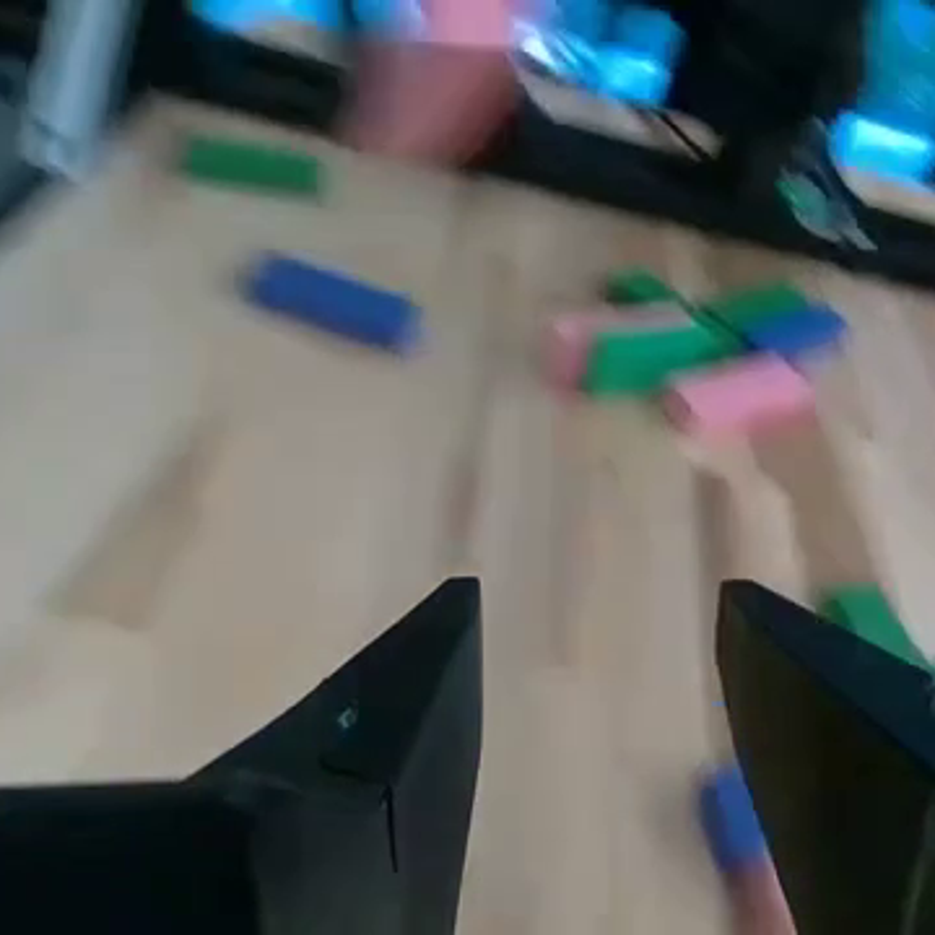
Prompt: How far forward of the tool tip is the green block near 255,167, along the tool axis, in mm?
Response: About 369 millimeters along the axis.

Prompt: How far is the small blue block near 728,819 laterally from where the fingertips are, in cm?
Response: Close to 4.2 centimeters right.

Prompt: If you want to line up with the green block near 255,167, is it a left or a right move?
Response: Should be left.

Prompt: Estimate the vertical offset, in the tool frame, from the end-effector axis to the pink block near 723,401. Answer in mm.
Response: It's 52 millimeters down.

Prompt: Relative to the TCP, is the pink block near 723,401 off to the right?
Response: yes

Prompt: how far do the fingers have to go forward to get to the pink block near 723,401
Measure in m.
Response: The pink block near 723,401 is 0.277 meters ahead.

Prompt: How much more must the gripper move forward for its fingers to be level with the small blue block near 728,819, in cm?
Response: Approx. 9.6 centimeters.

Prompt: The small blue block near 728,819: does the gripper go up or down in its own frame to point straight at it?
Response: You'd move down.

